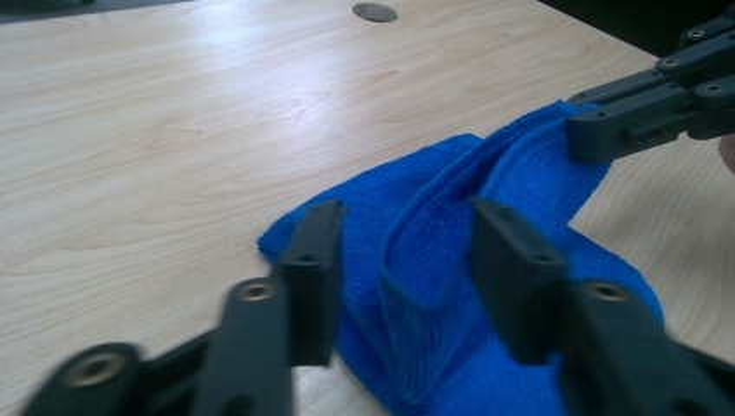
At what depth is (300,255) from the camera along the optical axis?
7.6 cm

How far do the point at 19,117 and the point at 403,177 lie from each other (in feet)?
0.758

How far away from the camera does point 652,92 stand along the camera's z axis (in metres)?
0.144

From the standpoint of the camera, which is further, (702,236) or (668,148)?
(668,148)

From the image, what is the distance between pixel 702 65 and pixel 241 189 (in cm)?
21.7

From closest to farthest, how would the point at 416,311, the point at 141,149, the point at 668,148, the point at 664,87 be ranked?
1. the point at 416,311
2. the point at 664,87
3. the point at 141,149
4. the point at 668,148

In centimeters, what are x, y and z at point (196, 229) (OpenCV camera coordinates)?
(-8.7, 1.1, 18.9)

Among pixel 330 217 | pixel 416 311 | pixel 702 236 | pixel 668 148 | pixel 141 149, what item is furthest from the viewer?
pixel 668 148

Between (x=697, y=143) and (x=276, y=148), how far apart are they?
35.0cm

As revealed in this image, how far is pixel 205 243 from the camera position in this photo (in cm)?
18.5

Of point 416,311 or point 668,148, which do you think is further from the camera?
point 668,148

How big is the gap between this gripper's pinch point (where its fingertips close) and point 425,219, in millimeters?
28

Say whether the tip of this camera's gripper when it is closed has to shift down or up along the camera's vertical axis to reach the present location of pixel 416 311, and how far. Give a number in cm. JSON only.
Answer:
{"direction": "down", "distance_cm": 2.6}

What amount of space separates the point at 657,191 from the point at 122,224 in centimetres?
33.9

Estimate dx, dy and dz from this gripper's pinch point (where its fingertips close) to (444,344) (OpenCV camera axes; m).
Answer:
(0.017, 0.040, 0.018)

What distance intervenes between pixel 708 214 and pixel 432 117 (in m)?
0.202

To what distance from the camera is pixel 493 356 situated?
161mm

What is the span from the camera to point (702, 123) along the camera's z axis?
0.457 feet

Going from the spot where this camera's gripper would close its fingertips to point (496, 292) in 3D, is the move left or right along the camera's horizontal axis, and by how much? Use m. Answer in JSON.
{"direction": "right", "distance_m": 0.020}

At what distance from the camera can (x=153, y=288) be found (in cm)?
16.6

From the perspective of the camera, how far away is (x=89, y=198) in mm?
192

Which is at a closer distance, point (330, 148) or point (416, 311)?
point (416, 311)

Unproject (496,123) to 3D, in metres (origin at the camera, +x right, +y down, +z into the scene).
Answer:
(0.100, -0.066, 0.293)

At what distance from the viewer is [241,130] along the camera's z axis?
0.243 m

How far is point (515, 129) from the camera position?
14.8 cm

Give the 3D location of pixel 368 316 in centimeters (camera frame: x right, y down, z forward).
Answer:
(0.0, 4.3, 15.1)

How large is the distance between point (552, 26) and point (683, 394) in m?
0.501
